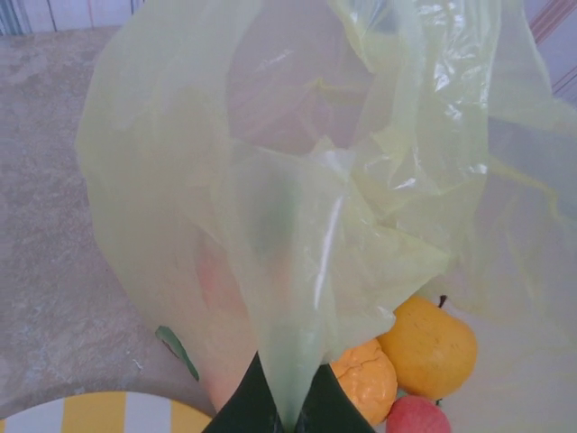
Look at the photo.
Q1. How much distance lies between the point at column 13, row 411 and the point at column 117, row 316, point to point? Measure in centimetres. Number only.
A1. 7.7

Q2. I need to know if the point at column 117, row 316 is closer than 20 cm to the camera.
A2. no

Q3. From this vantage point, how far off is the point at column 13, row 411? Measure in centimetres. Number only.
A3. 21.6

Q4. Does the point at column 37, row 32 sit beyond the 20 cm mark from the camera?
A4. yes

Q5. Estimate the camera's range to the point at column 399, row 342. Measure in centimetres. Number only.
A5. 25.4

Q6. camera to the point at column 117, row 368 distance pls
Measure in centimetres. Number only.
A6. 24.4

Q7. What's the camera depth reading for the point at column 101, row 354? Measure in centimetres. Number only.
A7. 24.6

